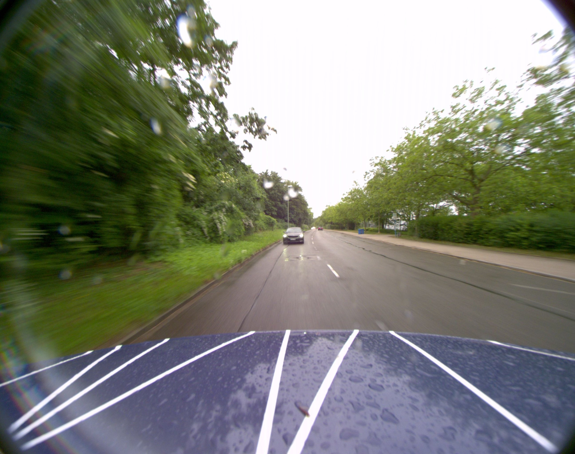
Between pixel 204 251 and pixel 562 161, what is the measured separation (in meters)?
19.3

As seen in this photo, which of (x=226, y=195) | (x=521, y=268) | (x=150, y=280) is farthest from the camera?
(x=226, y=195)

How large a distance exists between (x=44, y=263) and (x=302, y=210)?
57.4m

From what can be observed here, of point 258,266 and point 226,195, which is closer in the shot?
point 258,266

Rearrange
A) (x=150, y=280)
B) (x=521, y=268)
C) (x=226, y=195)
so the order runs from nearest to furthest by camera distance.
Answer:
(x=150, y=280), (x=521, y=268), (x=226, y=195)

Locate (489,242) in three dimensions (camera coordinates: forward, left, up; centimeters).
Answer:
(1400, -1391, -89)

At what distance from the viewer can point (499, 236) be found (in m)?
13.1

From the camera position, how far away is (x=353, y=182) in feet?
155

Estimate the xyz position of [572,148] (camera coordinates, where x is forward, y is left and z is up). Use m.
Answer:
(11.78, -16.55, 4.69)

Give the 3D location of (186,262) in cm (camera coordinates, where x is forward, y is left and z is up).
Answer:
(712, 358, -118)

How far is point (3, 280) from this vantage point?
10.7ft

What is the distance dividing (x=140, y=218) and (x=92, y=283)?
1795 millimetres

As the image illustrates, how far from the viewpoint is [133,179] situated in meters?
4.84

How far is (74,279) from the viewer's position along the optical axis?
4490 millimetres

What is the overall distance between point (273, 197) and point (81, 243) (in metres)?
46.0

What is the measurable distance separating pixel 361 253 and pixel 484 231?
9292 mm

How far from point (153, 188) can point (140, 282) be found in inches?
95.7

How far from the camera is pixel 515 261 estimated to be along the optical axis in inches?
385

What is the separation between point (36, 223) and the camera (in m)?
3.55

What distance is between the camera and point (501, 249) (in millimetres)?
12900

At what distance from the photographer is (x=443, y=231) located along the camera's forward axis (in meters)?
19.2

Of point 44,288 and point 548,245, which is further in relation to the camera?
point 548,245
